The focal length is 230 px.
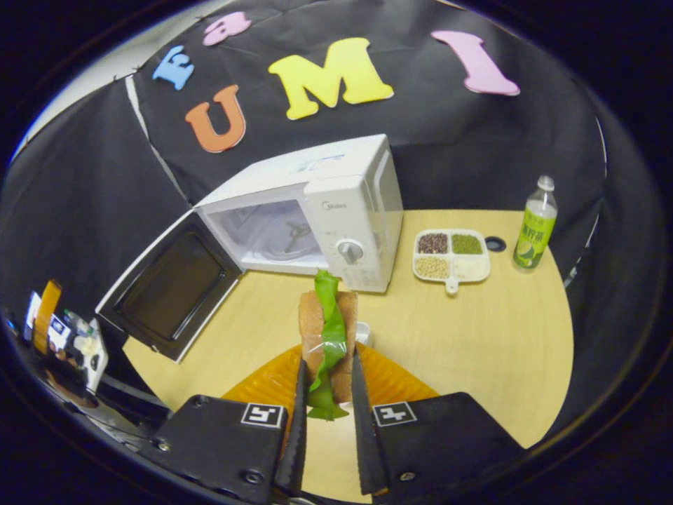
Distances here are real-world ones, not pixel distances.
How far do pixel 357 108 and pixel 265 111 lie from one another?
300mm

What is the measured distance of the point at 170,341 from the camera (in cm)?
37.8

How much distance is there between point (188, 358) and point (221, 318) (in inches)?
5.98

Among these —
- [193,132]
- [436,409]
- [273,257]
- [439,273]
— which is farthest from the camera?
[193,132]

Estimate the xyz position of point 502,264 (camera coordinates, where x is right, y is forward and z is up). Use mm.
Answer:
(353, 377, -25)

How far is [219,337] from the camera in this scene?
0.436 m

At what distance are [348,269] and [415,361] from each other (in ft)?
0.680

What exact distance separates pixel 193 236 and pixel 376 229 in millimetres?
412

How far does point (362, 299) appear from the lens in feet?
1.392

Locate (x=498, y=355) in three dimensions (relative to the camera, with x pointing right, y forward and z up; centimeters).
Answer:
(25.7, 24.5, -17.7)

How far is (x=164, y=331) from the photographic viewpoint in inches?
14.68

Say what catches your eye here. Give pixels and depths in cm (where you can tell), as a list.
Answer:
- small white dish [363,332]: 33.7 cm
- door [172,287]: 40.4 cm
- green bottle [533,224]
- sandwich [327,330]: 11.7 cm

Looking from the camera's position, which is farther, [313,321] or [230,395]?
[313,321]

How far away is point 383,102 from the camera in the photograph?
476 mm

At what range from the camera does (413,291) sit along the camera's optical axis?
0.403 meters

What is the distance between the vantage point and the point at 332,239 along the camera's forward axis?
344 mm

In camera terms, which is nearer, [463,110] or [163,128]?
[463,110]

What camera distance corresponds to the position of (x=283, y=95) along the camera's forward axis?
522mm
